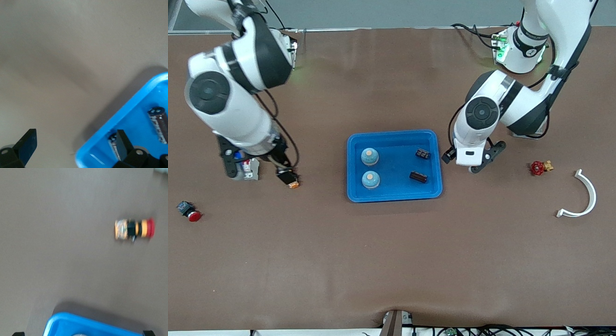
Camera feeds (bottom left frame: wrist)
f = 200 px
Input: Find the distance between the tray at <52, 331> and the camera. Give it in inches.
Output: 16.5
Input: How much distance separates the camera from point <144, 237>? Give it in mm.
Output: 417
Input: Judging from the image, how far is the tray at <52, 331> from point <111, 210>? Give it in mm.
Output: 285
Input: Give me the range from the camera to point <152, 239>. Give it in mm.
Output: 417
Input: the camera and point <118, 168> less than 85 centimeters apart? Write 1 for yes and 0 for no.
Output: 1
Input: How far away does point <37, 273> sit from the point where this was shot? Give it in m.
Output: 0.434
